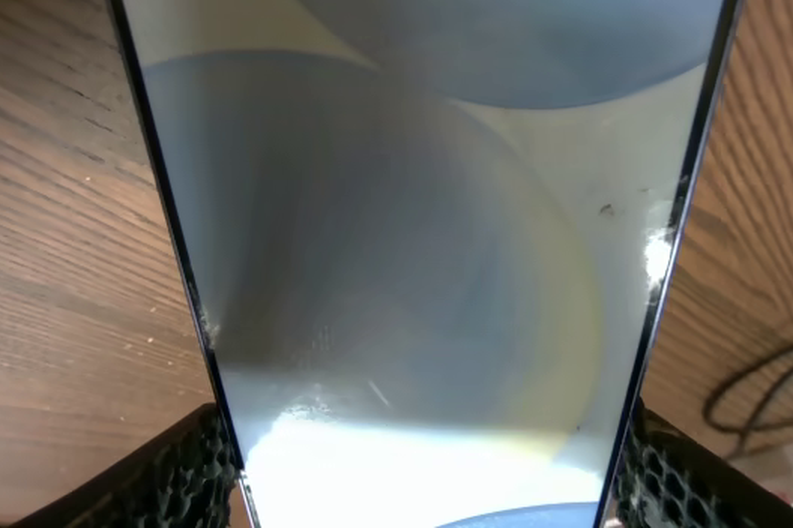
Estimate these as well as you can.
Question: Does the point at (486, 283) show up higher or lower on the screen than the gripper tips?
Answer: In the photo, the point at (486, 283) appears higher than the gripper tips.

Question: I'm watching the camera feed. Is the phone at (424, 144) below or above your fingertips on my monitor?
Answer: The phone at (424, 144) appears above the fingertips in the photo.

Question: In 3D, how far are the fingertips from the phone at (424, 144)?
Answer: Estimated at 0.057m.

